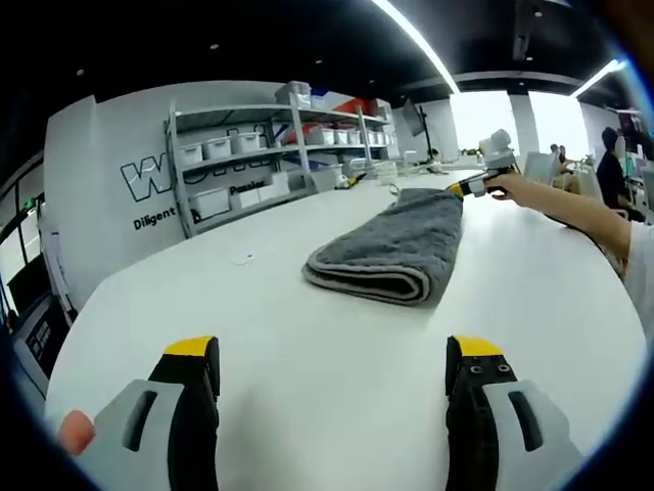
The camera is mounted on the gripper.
How much farther from the camera is pixel (440, 107) than pixel (498, 312)? Measure in feet. Roughly is fine.
Answer:
approximately 14 feet
What's the as-the-crow-flies distance from pixel (498, 312) to pixel (440, 107)? Measure in feet. Roughly is fine.
Answer:
approximately 21 feet
nearer the camera? pixel (486, 214) or pixel (370, 62)
Answer:
pixel (486, 214)
Guess how far pixel (165, 139) is from the lens. Measure in feet. Roughly is fine.
Answer:
approximately 6 feet
